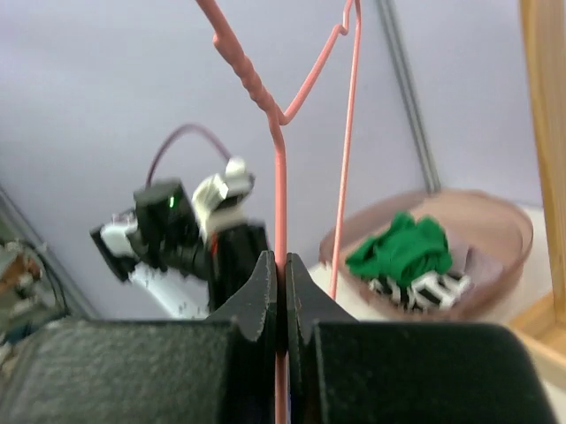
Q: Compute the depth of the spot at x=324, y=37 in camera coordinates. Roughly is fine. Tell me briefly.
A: Estimated at 88 centimeters.
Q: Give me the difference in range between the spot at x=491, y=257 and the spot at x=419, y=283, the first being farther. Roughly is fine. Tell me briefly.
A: Approximately 12 centimeters.
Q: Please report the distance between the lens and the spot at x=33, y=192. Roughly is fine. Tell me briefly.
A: Looks like 73 centimeters.
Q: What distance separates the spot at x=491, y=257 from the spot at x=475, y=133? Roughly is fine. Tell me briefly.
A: Best guess: 36 centimeters.
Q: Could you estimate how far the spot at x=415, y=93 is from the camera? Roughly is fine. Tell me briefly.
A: Maybe 99 centimeters.
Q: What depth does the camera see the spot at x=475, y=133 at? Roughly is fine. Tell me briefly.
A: Roughly 87 centimeters from the viewpoint.
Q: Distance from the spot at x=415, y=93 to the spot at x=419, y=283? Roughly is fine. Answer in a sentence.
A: They're about 65 centimeters apart.
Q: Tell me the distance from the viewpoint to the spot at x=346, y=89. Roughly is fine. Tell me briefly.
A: Around 93 centimeters.
